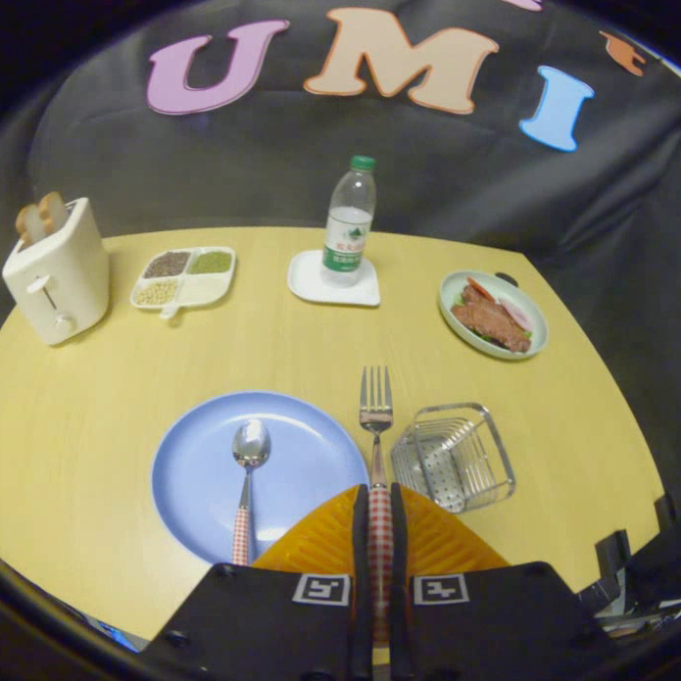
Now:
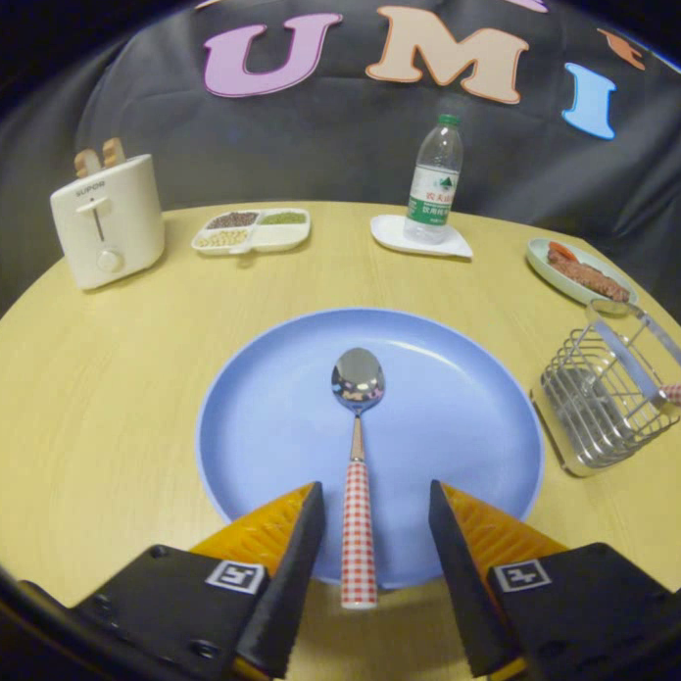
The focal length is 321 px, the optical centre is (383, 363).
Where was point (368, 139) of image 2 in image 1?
[305, 159]
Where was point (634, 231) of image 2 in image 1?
[581, 245]
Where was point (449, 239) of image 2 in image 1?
[362, 281]
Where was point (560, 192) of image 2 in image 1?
[504, 208]
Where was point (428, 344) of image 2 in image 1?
[305, 416]
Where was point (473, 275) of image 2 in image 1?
[378, 324]
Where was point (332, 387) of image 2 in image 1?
[233, 451]
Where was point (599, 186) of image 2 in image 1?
[548, 202]
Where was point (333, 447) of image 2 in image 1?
[235, 495]
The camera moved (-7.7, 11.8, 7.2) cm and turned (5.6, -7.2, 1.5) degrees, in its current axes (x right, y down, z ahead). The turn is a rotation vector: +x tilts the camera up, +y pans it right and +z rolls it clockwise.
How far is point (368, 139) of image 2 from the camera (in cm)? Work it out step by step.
In image 1: (305, 159)
Lens distortion: too large to triangulate
Depth: about 54.3 cm
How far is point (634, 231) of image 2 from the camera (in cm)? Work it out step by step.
In image 1: (581, 245)
Lens distortion: too large to triangulate
Depth: about 73.2 cm
